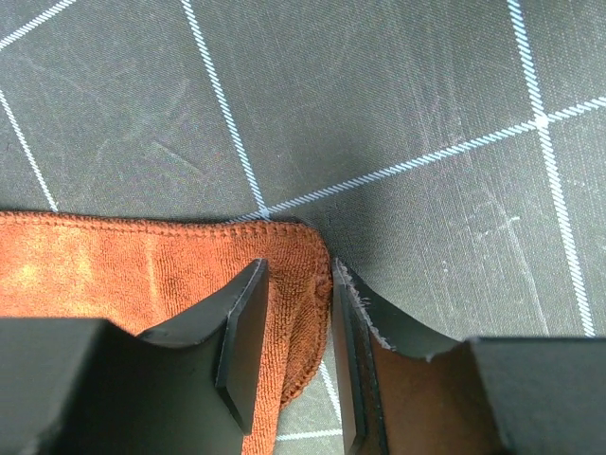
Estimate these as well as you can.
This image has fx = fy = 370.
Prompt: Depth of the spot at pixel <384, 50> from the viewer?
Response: 128mm.

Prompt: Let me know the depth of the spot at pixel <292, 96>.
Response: 139mm.

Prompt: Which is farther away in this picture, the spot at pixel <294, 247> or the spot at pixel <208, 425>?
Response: The spot at pixel <294, 247>.

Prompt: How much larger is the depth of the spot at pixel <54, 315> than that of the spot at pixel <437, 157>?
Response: 64mm.

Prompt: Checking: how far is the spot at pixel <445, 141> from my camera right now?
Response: 130mm.

